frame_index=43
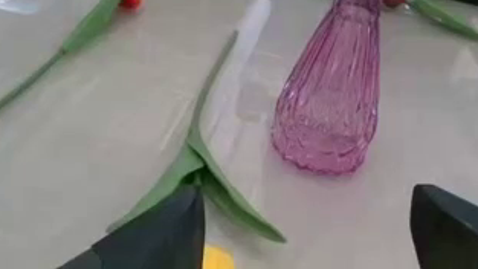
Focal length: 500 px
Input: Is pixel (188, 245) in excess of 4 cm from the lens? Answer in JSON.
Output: {"value": true}
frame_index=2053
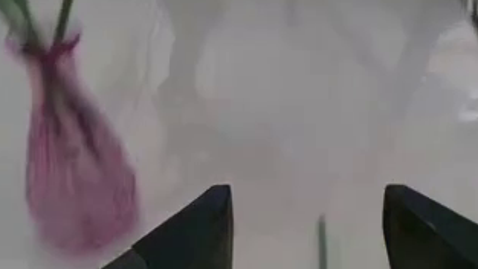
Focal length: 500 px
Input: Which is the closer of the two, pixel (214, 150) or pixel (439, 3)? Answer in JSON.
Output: {"value": "pixel (214, 150)"}
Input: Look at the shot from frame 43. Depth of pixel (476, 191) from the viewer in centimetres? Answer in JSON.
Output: {"value_cm": 33.6}
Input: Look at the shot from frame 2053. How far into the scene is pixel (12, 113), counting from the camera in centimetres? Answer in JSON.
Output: {"value_cm": 41.4}
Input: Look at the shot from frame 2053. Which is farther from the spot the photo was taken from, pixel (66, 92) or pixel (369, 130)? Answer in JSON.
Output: {"value": "pixel (369, 130)"}
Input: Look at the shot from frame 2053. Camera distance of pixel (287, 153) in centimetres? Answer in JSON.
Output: {"value_cm": 40.3}
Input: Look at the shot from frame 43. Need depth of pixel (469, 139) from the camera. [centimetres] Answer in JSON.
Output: {"value_cm": 39.1}
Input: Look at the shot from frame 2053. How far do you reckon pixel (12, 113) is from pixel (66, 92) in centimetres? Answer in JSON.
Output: {"value_cm": 18.0}
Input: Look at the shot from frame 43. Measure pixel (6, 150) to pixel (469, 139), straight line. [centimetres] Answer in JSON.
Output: {"value_cm": 33.8}
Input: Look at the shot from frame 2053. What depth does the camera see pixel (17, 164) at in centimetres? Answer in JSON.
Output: {"value_cm": 37.8}
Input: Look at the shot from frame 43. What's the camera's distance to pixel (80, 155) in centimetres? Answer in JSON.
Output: {"value_cm": 30.9}
